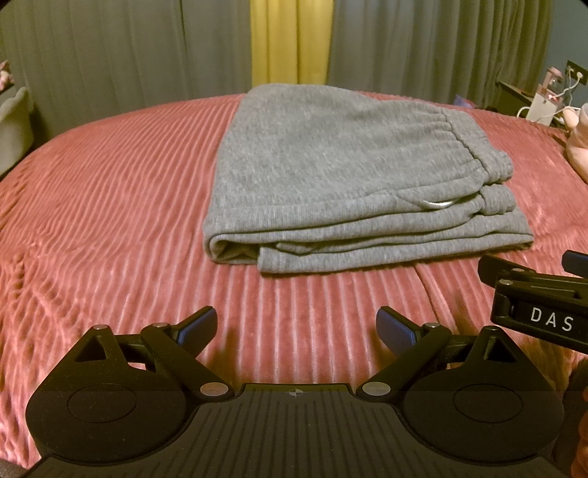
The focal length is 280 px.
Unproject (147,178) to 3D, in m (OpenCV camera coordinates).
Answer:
(-0.179, -0.077, 0.292)

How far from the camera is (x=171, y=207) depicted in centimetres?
25.8

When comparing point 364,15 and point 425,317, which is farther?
point 364,15

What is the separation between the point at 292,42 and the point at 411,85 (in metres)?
0.599

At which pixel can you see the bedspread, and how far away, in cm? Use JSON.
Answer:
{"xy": [110, 205], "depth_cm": 26.2}

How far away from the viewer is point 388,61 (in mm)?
1024

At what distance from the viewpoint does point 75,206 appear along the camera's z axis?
264 mm

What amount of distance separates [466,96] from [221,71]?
121.9 centimetres

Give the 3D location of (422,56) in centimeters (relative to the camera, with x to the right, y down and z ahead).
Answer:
(59.7, -88.4, 100.3)

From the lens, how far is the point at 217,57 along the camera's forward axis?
3.092ft

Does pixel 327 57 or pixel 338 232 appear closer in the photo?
pixel 338 232

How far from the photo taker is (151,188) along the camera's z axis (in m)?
0.279

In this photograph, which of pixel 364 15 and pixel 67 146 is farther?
pixel 364 15

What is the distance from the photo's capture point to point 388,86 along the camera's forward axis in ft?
3.624

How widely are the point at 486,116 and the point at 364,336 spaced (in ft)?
1.886

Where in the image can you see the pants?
(341, 176)

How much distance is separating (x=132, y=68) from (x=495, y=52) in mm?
1824

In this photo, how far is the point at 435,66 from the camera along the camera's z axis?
3.387 feet

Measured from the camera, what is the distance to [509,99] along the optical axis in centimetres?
102.6
